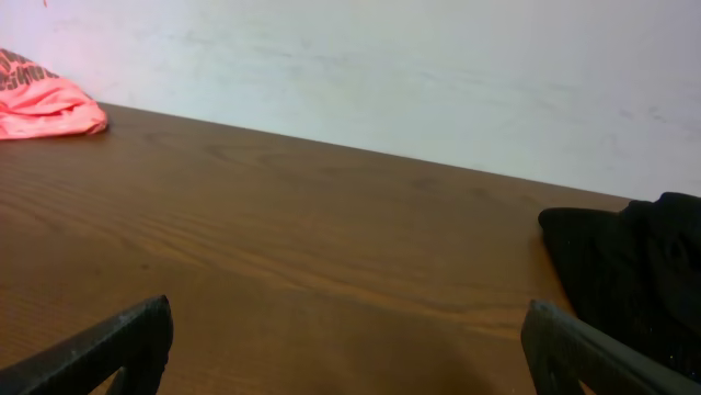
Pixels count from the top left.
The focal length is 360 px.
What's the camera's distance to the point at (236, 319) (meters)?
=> 0.293 m from the camera.
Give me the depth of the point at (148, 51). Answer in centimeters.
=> Roughly 61.8 cm.
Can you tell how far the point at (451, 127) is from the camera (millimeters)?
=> Maybe 574 mm.
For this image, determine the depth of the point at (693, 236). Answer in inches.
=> 11.4 in or so.
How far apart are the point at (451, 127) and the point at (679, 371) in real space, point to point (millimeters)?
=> I get 407 mm.
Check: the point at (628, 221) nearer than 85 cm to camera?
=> yes
